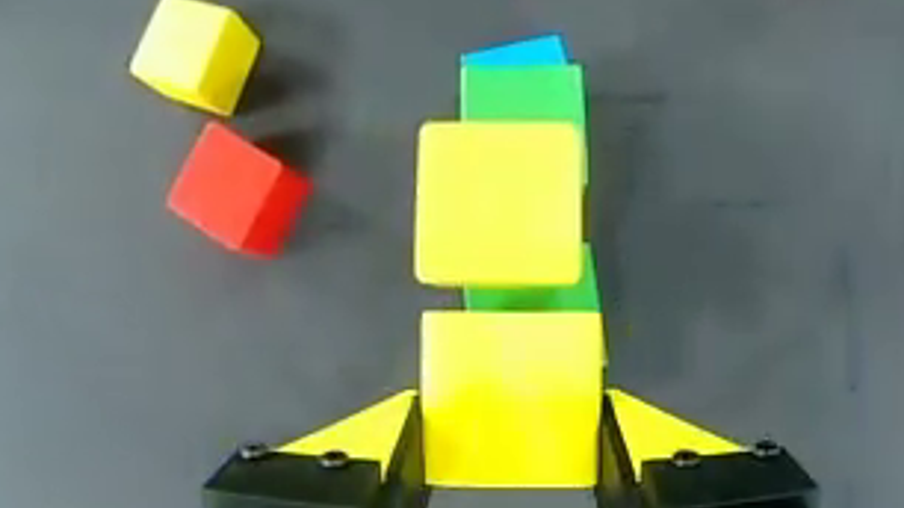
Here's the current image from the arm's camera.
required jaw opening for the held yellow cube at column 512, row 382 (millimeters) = 29
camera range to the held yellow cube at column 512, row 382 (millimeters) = 94
